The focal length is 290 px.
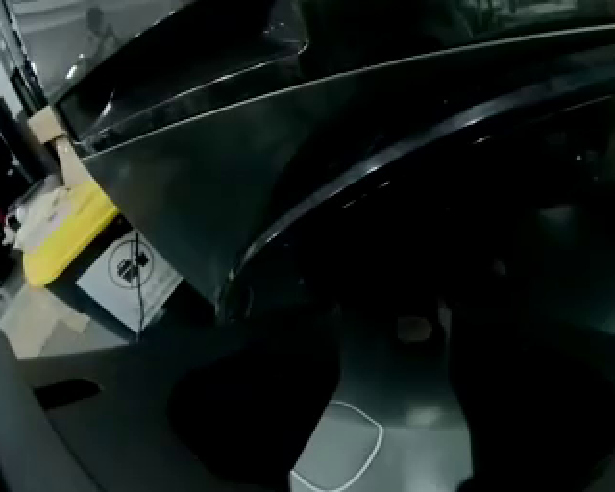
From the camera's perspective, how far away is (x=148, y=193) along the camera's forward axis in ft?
0.60

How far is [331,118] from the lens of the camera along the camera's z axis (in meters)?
0.10

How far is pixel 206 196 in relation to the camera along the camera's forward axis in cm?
16.5

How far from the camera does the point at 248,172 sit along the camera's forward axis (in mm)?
139

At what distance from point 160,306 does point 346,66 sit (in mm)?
861

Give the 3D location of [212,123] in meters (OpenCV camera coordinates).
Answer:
(-0.044, -0.050, 0.123)

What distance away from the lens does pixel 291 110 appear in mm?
106

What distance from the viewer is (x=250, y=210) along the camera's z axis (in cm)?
16.7

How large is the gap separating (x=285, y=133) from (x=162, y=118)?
0.07 meters

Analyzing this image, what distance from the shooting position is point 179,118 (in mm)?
127

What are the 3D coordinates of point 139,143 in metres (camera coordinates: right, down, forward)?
(-0.093, -0.049, 0.150)

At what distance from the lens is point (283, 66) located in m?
0.09

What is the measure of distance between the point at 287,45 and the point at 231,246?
138mm

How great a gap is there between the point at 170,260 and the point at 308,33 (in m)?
0.22

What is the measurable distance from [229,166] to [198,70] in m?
0.05

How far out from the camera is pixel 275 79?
0.322ft

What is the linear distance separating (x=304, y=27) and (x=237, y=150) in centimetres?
6.5

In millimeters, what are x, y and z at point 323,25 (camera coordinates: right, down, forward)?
(1, -69, 77)
